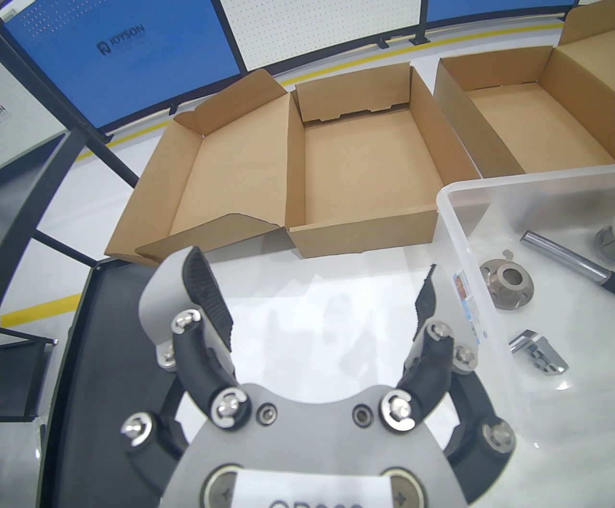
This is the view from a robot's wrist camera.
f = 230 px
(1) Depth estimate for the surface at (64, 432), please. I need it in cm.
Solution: around 42.3 cm
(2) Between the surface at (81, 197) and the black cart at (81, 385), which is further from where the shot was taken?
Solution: the surface at (81, 197)
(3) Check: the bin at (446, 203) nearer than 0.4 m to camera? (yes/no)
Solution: yes
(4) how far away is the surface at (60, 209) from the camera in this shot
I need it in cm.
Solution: around 121.0 cm
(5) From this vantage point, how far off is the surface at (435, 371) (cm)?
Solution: around 7.0 cm
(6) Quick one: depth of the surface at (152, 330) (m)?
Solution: around 0.087 m
